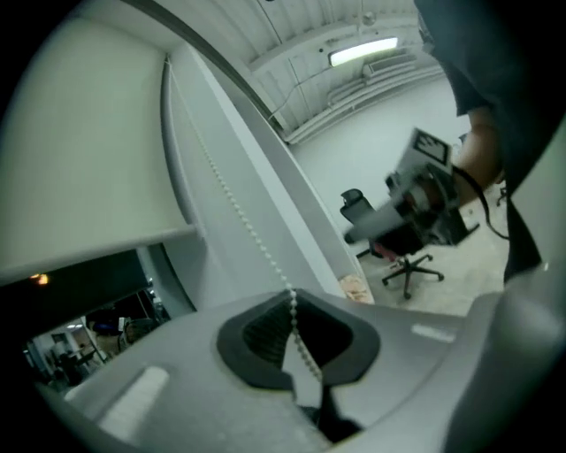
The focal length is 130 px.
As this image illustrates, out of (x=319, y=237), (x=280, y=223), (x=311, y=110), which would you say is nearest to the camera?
(x=280, y=223)

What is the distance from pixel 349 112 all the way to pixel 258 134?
2081 millimetres

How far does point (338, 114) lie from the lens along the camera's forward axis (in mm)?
1873

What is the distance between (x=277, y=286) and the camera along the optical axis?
0.177m

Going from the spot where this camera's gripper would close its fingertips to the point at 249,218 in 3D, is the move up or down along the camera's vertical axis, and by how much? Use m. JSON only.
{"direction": "up", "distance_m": 0.061}

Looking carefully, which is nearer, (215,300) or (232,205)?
(232,205)

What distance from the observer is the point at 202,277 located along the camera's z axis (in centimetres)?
22.8

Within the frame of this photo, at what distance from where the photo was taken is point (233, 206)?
0.184m

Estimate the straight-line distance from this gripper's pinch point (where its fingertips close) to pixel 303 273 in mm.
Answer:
59

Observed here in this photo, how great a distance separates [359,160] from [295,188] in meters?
1.822

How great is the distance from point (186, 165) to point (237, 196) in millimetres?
150

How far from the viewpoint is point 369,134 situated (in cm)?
191.6

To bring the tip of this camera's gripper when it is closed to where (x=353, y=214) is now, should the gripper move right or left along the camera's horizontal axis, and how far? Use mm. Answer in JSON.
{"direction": "right", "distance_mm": 670}

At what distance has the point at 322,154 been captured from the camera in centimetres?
223.0

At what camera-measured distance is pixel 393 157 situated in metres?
1.841

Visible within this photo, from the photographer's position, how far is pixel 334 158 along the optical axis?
2.177m

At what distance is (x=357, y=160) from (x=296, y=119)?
1.326 metres

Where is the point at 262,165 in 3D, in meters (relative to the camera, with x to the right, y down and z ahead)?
(-0.042, -0.097, 0.204)

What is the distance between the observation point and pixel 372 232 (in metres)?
0.127

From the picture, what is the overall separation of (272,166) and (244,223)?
0.948 metres

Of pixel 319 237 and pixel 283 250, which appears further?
pixel 319 237

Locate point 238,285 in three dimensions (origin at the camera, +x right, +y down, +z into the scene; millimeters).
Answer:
(-82, 101, 200)

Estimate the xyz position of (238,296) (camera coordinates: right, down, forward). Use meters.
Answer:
(-0.085, 0.125, 0.204)

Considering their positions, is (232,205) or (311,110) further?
(311,110)

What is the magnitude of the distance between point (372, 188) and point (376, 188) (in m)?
0.065

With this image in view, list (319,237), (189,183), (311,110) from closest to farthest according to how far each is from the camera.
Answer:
(189,183) → (319,237) → (311,110)

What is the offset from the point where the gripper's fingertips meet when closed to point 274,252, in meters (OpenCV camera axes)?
(-0.026, -0.015, 0.065)
